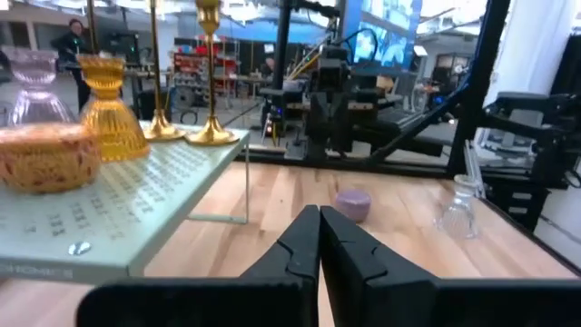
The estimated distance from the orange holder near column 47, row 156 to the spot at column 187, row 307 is 243 mm.
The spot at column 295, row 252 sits 69 mm from the camera.
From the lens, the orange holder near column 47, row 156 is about 211 mm away.
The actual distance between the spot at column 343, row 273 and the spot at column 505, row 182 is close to 806 mm.
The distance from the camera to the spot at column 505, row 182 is 705 mm.
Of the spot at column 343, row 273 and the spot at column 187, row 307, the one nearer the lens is the spot at column 187, row 307.
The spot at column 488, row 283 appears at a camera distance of 35 mm.
